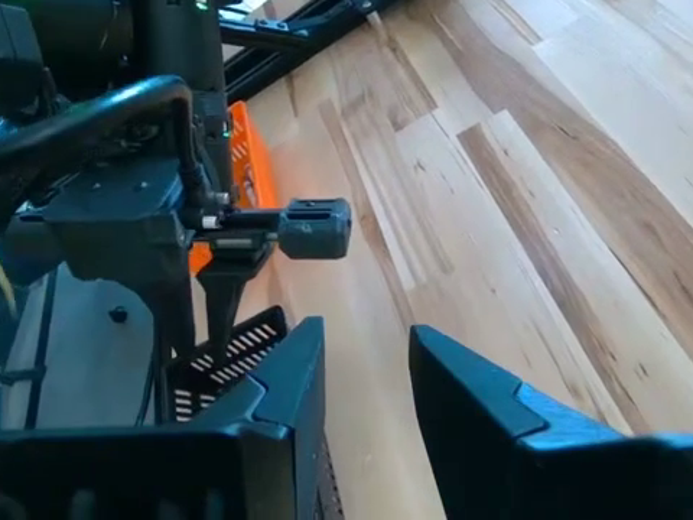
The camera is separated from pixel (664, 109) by 32.1 centimeters.
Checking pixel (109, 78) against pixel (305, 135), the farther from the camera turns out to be pixel (305, 135).
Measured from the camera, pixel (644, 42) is 35.0 centimeters away.
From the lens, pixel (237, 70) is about 57.6 centimeters away.
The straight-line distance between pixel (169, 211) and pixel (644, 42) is 36.6 centimeters.
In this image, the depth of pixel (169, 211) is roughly 17.8 centimeters.
